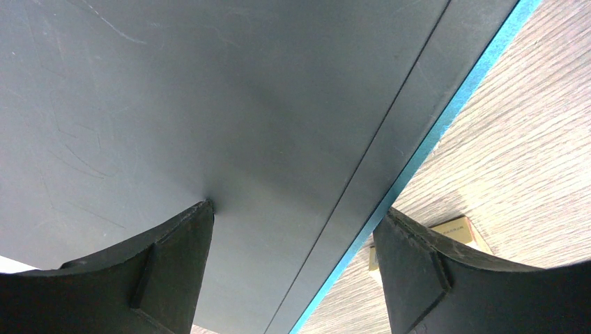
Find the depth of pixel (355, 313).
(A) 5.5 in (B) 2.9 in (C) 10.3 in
C
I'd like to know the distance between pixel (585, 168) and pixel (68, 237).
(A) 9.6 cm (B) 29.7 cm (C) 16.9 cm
B
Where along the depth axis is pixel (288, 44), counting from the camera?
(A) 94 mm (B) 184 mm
A
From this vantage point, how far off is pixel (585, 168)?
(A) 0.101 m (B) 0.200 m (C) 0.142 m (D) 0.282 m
C
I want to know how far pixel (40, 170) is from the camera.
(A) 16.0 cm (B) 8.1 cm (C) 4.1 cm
A
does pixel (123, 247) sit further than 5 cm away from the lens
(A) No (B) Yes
B
